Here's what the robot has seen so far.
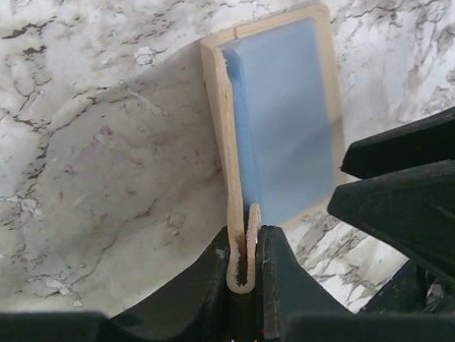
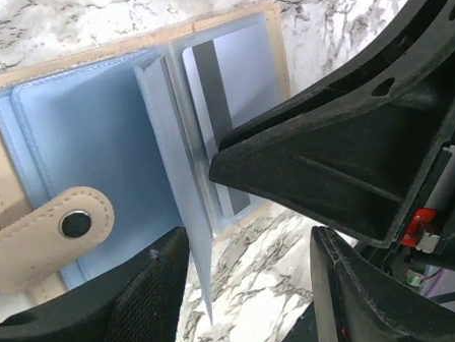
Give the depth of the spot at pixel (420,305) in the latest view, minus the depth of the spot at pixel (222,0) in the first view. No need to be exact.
-109 mm

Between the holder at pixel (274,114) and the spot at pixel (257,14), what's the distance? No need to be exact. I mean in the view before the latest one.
roughly 46 mm

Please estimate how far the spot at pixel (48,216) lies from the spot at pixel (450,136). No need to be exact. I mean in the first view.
roughly 160 mm

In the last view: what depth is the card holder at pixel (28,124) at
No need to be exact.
roughly 153 mm

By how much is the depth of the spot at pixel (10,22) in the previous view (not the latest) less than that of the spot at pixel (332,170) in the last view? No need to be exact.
29 mm

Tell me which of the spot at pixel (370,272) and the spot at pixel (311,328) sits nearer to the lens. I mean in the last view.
the spot at pixel (370,272)

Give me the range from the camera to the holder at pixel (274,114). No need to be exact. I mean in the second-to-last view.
roughly 211 mm

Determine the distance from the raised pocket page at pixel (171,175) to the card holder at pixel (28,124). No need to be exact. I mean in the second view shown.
roughly 55 mm

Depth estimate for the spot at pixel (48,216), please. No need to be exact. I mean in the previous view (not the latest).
roughly 160 mm

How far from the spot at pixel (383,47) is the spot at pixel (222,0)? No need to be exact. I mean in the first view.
roughly 123 mm

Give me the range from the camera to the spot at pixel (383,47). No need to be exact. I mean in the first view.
roughly 262 mm

